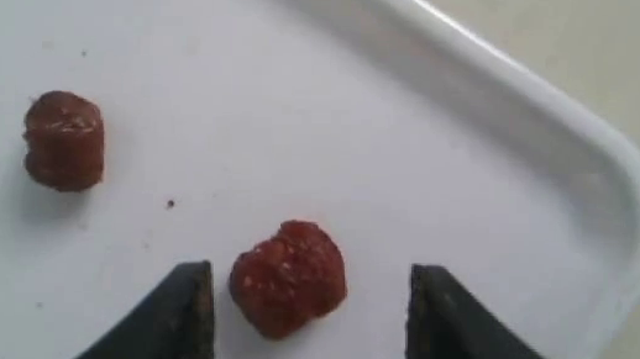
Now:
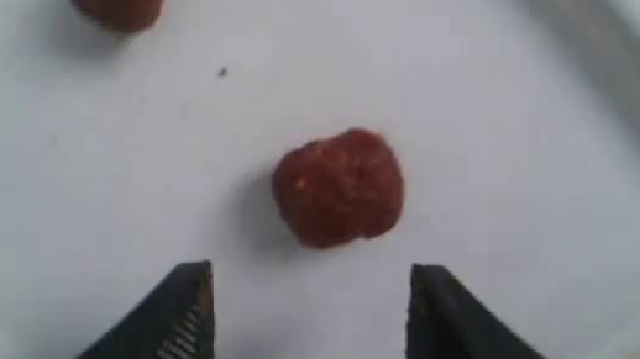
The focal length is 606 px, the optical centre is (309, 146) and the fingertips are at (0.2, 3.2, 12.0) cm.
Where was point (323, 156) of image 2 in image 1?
[262, 252]
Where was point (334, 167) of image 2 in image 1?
[272, 259]
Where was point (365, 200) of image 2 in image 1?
[304, 281]
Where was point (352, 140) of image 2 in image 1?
[284, 231]
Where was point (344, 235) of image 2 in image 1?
[296, 319]
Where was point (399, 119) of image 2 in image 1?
[329, 205]
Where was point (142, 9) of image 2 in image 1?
[90, 164]
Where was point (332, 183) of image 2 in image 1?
[274, 273]
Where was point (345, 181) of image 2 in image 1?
[284, 269]
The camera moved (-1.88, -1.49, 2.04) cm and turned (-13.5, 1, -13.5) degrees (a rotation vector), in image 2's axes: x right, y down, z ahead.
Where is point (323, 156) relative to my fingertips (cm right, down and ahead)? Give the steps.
Same point in image 1: (262, 252)
Lens distortion: small
With the camera's turn undone = (262, 252) rotated by (13.5, -1, 13.5) degrees = (245, 94)
Shift in x = 245 − 323 = -78 px
Pixels from centre = 245 − 309 = -64 px
Depth = (focal length × move right − pixels from centre × move ahead) ÷ shift = (606 × (-1.88) − (-64) × 2.04) ÷ (-78) = (-1139.28 − (-130.56)) ÷ (-78) = -1008.72 ÷ (-78) = 12.9 cm
Right of the camera = (x − centre x) × depth ÷ focal length = (323 − 309) × 12.9 ÷ 606 = 0.3 cm
Down from the camera = (y − centre y) × depth ÷ focal length = (156 − 146) × 12.9 ÷ 606 = 0.2 cm
Offset = (right, down, depth) − fingertips = (0.3, 0.2, 12.9) − (0.2, 3.2, 12.0) = (0.1, -3.0, 0.9) cm
Between the fingers? no
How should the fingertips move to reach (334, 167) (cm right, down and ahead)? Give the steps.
Same point in image 1: (272, 259)
Lens distortion: small
With the camera's turn undone = (272, 259) rotated by (13.5, -1, 13.5) degrees = (254, 103)
Shift in x = 254 − 334 = -80 px
Pixels from centre = 254 − 309 = -55 px
Depth = (focal length × move right − pixels from centre × move ahead) ÷ shift = (606 × (-1.88) − (-55) × 2.04) ÷ (-80) = (-1139.28 − (-112.2)) ÷ (-80) = -1027.08 ÷ (-80) = 12.8 cm
Right of the camera = (x − centre x) × depth ÷ focal length = (334 − 309) × 12.8 ÷ 606 = 0.5 cm
Down from the camera = (y − centre y) × depth ÷ focal length = (167 − 146) × 12.8 ÷ 606 = 0.4 cm
Offset = (right, down, depth) − fingertips = (0.5, 0.4, 12.8) − (0.2, 3.2, 12.0) = (0.3, -2.8, 0.8) cm
Between the fingers? no
